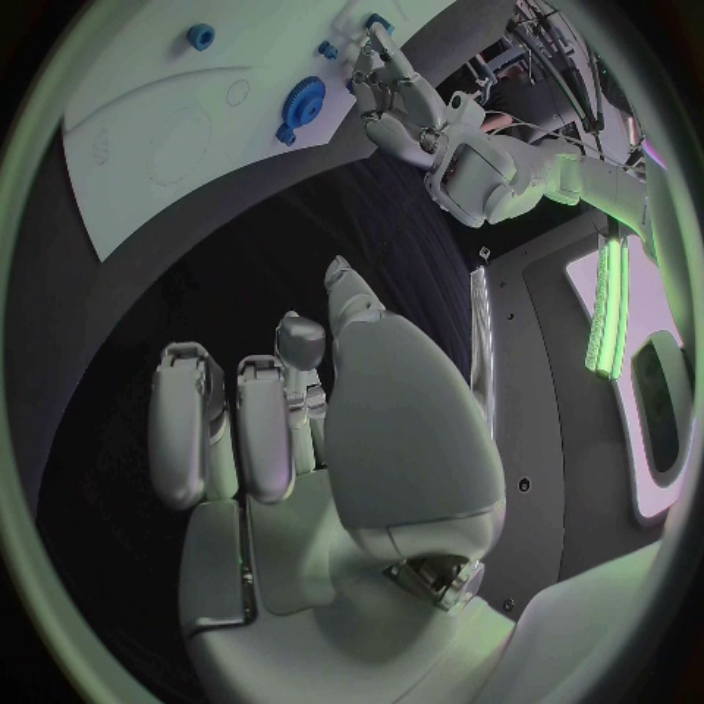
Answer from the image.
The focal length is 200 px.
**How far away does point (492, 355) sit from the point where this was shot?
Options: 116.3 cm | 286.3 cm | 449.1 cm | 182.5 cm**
182.5 cm

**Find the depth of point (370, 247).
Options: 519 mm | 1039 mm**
1039 mm

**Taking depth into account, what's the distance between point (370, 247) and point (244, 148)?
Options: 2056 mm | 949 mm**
949 mm

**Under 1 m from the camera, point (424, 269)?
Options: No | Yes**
No

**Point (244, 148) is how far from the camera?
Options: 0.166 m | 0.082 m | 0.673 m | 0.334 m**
0.166 m

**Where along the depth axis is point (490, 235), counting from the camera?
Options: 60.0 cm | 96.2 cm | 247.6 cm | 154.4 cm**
247.6 cm

